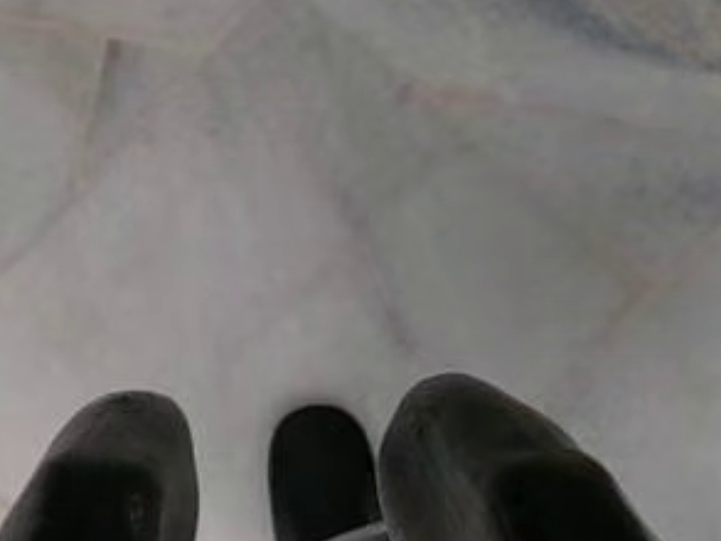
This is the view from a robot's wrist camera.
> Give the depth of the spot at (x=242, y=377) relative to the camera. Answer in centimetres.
66.5 centimetres
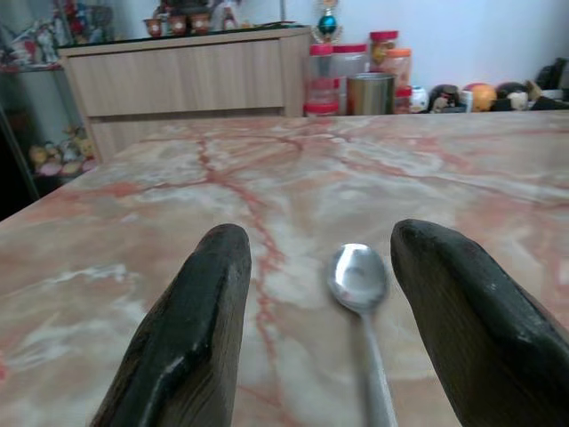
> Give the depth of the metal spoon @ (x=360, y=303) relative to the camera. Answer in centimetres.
22.5 centimetres
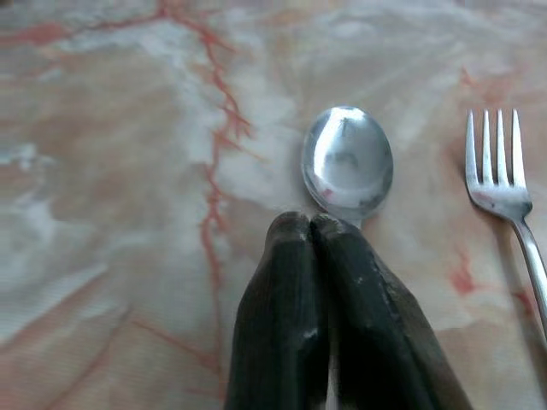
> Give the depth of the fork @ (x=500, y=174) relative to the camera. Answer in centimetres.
15.0 centimetres
